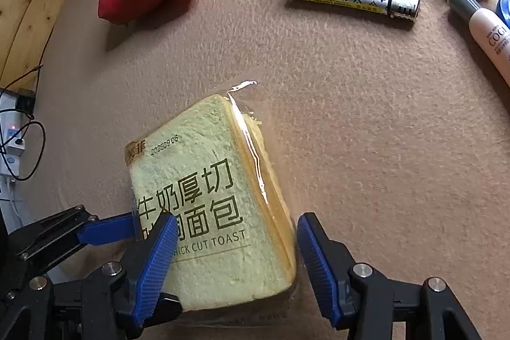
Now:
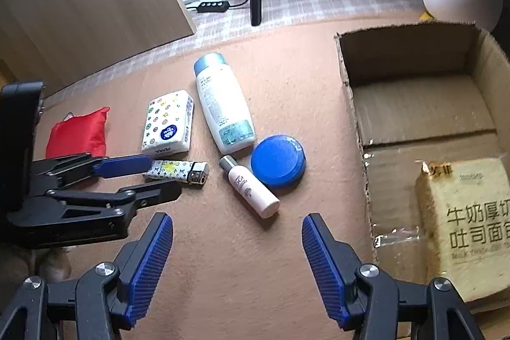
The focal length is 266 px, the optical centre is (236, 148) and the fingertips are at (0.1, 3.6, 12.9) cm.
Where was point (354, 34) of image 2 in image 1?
out of view
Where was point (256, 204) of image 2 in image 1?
out of view
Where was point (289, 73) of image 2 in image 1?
out of view
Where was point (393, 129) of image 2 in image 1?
out of view
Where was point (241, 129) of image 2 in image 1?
out of view
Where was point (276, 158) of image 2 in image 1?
out of view
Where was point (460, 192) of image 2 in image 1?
out of view
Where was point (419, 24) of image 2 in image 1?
out of view
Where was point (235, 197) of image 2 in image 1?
[473, 60]
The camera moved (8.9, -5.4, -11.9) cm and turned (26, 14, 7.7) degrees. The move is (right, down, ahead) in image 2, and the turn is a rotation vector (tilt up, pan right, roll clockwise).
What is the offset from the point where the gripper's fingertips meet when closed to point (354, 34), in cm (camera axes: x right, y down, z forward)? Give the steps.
In image 1: out of view, so can't triangulate
Depth: about 20.5 cm
Right of the camera: about 10.6 cm
Down from the camera: about -10.2 cm
Offset = (right, down, depth) - fingertips = (10.6, -10.2, 20.5) - (0.1, 3.6, 12.9) = (10.5, -13.8, 7.6) cm
Is that point where the fingertips would close? no
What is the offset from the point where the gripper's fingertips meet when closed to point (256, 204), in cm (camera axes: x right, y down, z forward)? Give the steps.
In image 1: out of view, so can't triangulate
Depth: about 21.3 cm
Right of the camera: about 1.7 cm
Down from the camera: about 4.6 cm
Offset = (right, down, depth) - fingertips = (1.7, 4.6, 21.3) - (0.1, 3.6, 12.9) = (1.6, 1.0, 8.4) cm
Is that point where the fingertips would close? no
